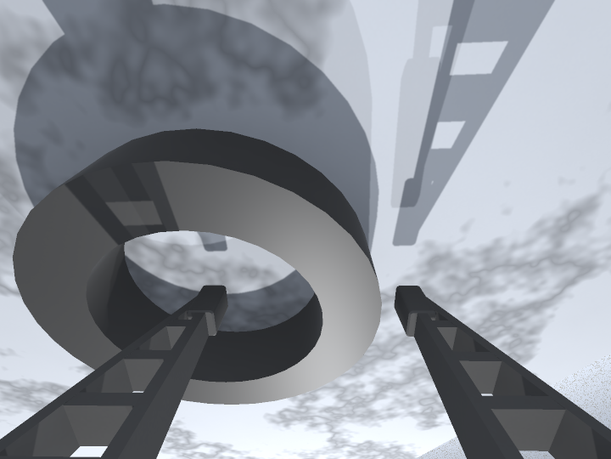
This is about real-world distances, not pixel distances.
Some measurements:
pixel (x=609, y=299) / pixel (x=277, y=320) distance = 14.6 centimetres.
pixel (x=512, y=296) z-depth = 12.8 centimetres.
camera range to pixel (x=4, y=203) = 10.0 centimetres.
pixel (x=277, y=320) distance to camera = 13.6 centimetres.
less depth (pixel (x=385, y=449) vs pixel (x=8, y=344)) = Pixel (x=8, y=344).
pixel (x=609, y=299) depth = 13.0 centimetres.
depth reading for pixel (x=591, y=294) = 12.8 centimetres.
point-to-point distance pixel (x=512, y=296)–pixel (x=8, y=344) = 23.7 centimetres.
